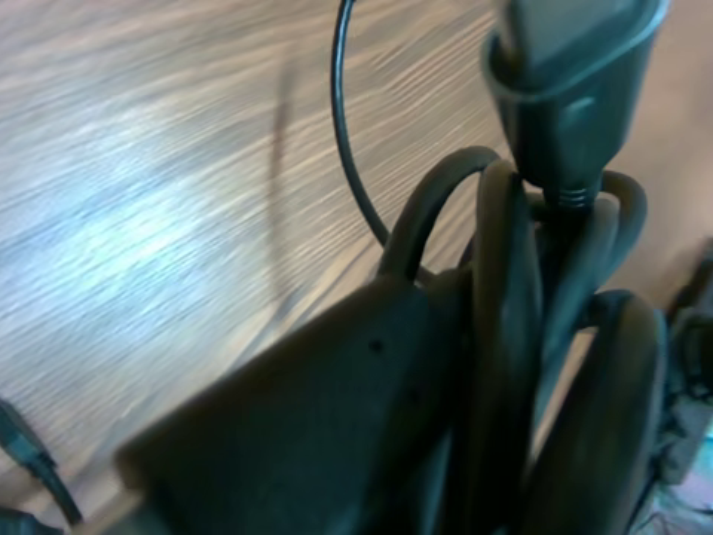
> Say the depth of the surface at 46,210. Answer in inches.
I'd estimate 9in.
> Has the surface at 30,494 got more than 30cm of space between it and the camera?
No
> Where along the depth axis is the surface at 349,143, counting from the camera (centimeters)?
About 29cm.
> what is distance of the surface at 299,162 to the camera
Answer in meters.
Around 0.28m.
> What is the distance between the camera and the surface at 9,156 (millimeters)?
I'd estimate 215mm.
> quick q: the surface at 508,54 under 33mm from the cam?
No
